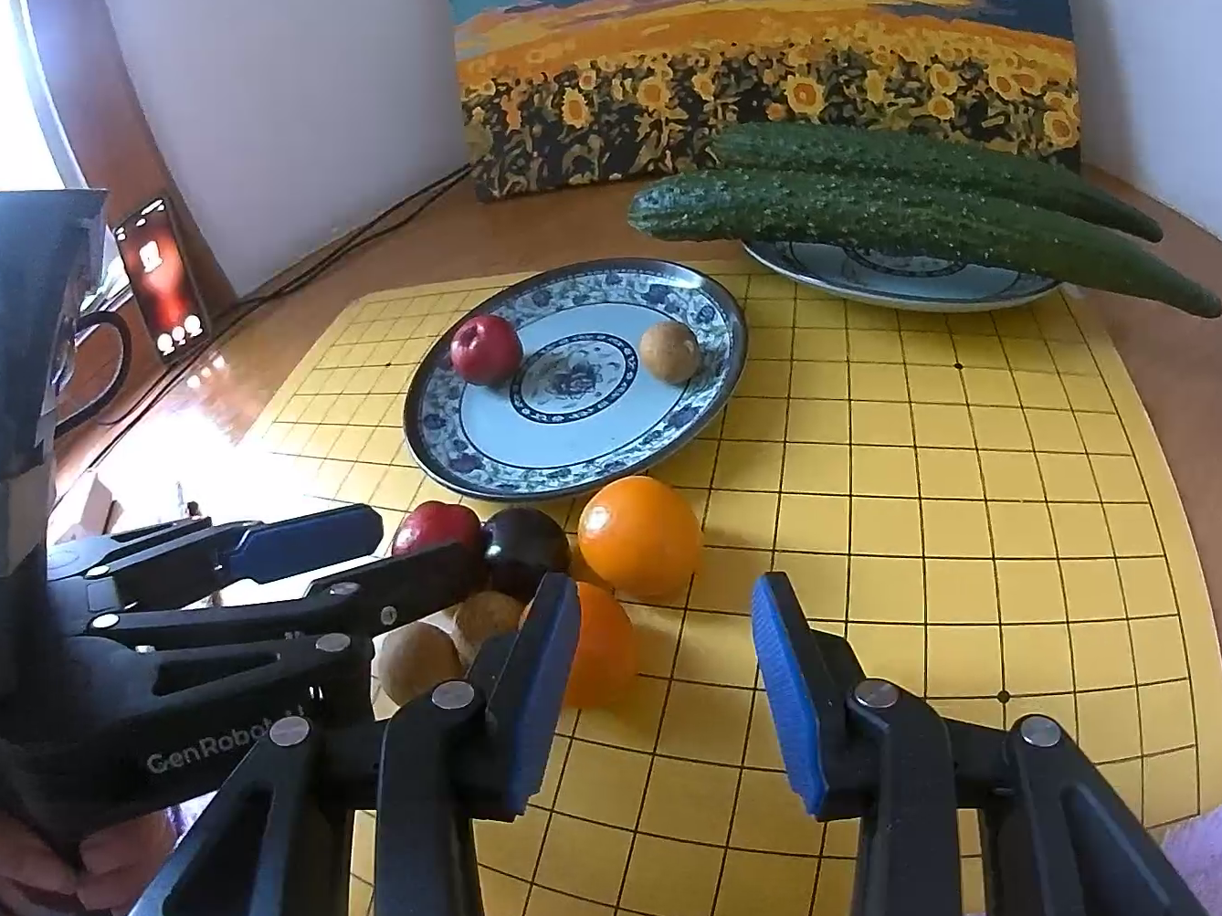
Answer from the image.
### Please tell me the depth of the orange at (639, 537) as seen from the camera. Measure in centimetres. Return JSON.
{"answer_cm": 14.9}

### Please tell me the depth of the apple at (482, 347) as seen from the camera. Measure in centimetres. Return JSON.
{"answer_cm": 22.2}

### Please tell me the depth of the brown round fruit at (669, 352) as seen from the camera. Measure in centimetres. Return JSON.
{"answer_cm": 20.8}

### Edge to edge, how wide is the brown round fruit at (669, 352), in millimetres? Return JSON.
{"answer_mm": 25}

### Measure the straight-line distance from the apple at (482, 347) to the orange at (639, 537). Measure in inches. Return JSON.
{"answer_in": 4.7}

